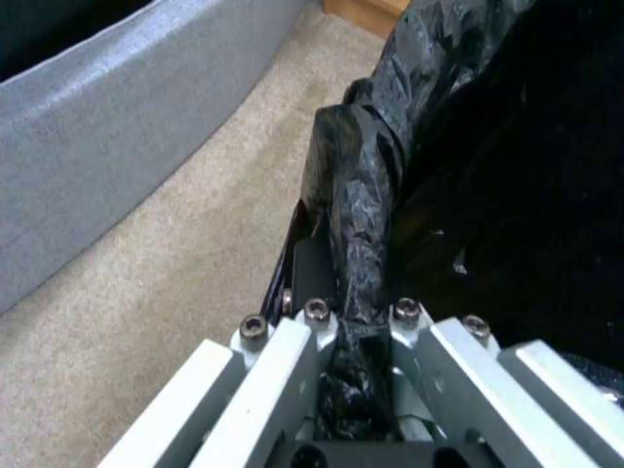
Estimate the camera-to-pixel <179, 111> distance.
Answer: 0.48 meters
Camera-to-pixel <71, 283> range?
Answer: 0.43 meters
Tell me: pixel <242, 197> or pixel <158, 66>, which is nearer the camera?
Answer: Pixel <158, 66>
